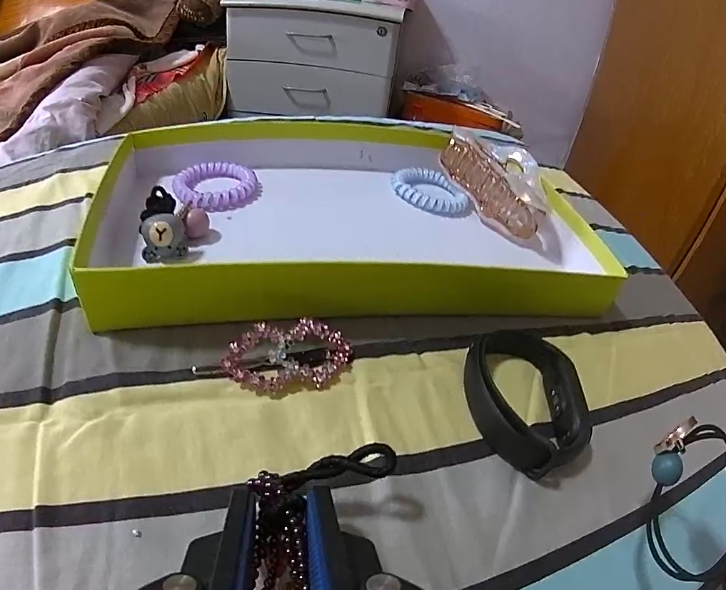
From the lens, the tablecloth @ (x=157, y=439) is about 13.2 centimeters away.
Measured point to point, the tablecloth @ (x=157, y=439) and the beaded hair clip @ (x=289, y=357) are 5.7 centimeters apart.
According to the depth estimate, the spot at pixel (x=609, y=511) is 14.6 centimeters from the camera.
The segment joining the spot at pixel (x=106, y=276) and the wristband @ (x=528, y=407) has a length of 17.8 centimeters.
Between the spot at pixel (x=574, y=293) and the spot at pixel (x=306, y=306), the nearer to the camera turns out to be the spot at pixel (x=306, y=306).
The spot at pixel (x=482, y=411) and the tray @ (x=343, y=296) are 7.1 centimeters apart.
